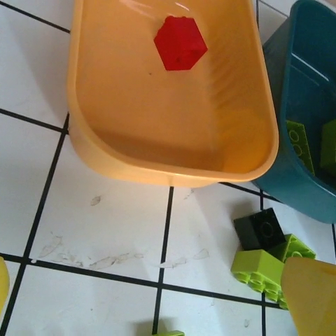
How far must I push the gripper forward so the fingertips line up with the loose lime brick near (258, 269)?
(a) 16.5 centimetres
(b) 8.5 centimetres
(b) 8.5 centimetres
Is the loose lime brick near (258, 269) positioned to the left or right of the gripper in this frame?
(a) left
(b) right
(b) right
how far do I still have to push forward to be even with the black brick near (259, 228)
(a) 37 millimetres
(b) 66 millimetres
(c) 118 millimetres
(c) 118 millimetres
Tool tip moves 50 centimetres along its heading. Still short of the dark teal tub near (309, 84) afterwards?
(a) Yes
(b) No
(b) No
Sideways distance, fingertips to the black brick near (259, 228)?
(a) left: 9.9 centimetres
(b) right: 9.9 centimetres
(b) right: 9.9 centimetres
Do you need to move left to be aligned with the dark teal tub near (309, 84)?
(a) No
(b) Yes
(a) No
